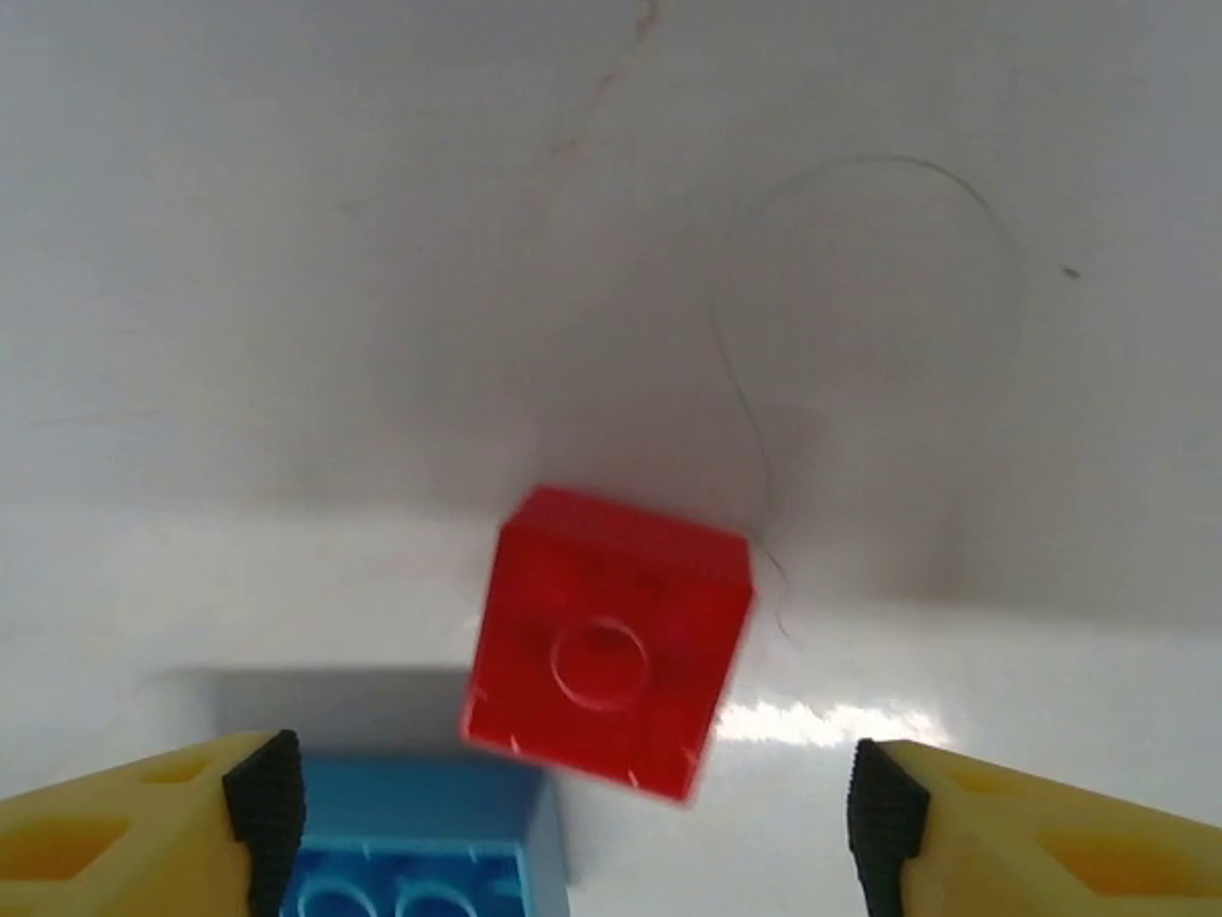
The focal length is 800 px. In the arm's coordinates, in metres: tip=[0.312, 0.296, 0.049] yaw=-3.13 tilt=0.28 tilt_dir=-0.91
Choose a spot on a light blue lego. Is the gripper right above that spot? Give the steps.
Light blue lego: at (432, 865)
Going straight down, the gripper lands at: (590, 730)
Error right in the image ≈ -0.024 m
Error up in the image ≈ -0.027 m
Image right, in the arm's axes = (cos(yaw), sin(yaw)) = (cos(-3.13), sin(-3.13)) = (-1.000, -0.012)
Image up, in the arm's axes = (-sin(yaw), cos(yaw)) = (0.012, -1.000)
Move = error right * image right + error up * image up = -0.024 * (-1.000, -0.012) + (-0.027) * (0.012, -1.000) = (0.024, 0.027) m
Goal = tip + move = (0.312, 0.296) + (0.024, 0.027) = (0.336, 0.323) m
Distance to move = sqrt(0.024^2 + 0.027^2) = 0.036 m
Lined up (within 0.02 m)? 0.036 >= 0.02, so no
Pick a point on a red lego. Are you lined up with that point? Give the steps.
Red lego: at (618, 606)
Going straight down, the gripper lands at: (590, 730)
Error right in the image ≈ 0.003 m
Error up in the image ≈ 0.018 m
Image right, in the arm's axes = (cos(yaw), sin(yaw)) = (cos(-3.13), sin(-3.13)) = (-1.000, -0.012)
Image up, in the arm's axes = (-sin(yaw), cos(yaw)) = (0.012, -1.000)
Move = error right * image right + error up * image up = 0.003 * (-1.000, -0.012) + 0.018 * (0.012, -1.000) = (-0.003, -0.018) m
Goal = tip + move = (0.312, 0.296) + (-0.003, -0.018) = (0.309, 0.278) m
Distance to move = sqrt((-0.003)^2 + (-0.018)^2) = 0.018 m
Lined up (within 0.02 m)? 0.018 < 0.02, so yes
